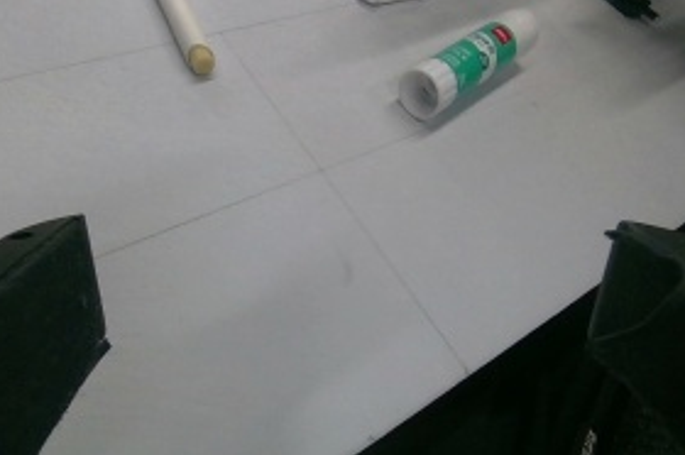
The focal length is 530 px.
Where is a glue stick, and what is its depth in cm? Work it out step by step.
Position in the image: (446, 74)
Edges: (456, 42), (481, 81)
Size in the image = √((481 - 456)² + (81 - 42)²) = 46 px
True size ≈ 2.3 cm
Distance = focal length · true size / size in the image = 530 · 2.3 / 46 = 26.5 cm
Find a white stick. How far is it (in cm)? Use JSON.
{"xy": [204, 64], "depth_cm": 23.9}
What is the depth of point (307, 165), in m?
0.236
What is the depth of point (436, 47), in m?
0.298
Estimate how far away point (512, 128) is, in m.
0.282
